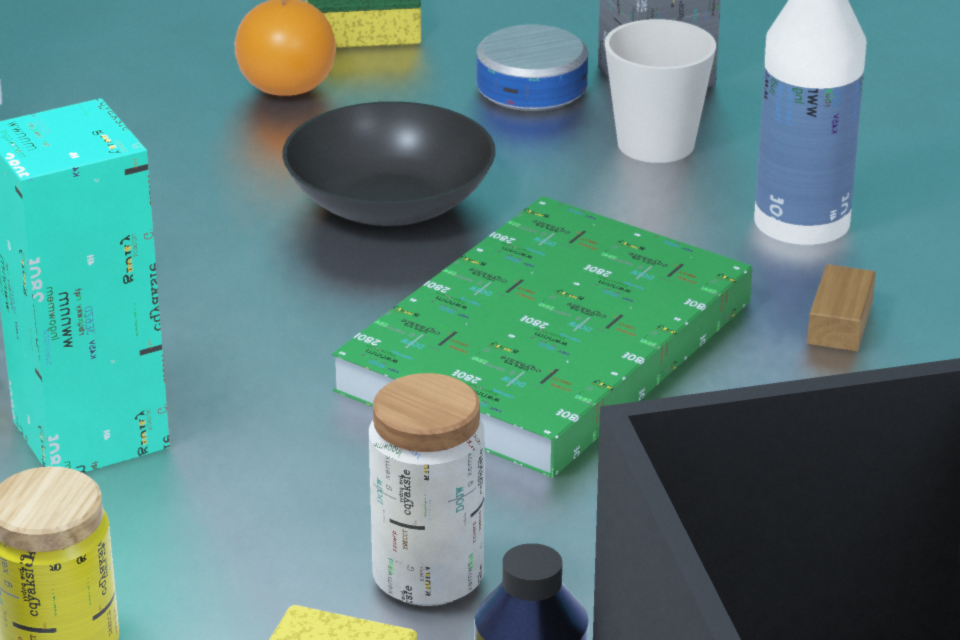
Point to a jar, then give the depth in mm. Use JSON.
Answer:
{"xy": [427, 489], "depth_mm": 1397}

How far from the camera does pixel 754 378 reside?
164.3 centimetres

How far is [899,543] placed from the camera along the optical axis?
130.1cm

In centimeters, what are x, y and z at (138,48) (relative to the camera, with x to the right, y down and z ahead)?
(-27.0, -21.5, 203.9)

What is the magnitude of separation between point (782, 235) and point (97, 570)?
24.27 inches

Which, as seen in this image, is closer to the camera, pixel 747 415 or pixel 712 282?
pixel 747 415

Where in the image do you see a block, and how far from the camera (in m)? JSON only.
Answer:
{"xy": [841, 307], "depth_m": 1.668}

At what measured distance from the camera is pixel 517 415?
1558 mm

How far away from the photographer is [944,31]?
2.066 metres

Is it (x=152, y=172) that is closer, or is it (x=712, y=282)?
(x=712, y=282)

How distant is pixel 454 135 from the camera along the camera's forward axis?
1859 millimetres

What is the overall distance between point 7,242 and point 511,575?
0.403 m

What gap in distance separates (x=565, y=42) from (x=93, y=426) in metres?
0.589

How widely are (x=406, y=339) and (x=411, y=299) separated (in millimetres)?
48

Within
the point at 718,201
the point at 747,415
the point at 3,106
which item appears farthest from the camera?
the point at 3,106

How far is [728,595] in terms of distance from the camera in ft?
4.241

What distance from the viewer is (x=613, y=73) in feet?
6.091

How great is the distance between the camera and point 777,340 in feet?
5.513

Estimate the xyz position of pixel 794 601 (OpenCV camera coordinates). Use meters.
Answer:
(0.159, 0.142, 1.305)
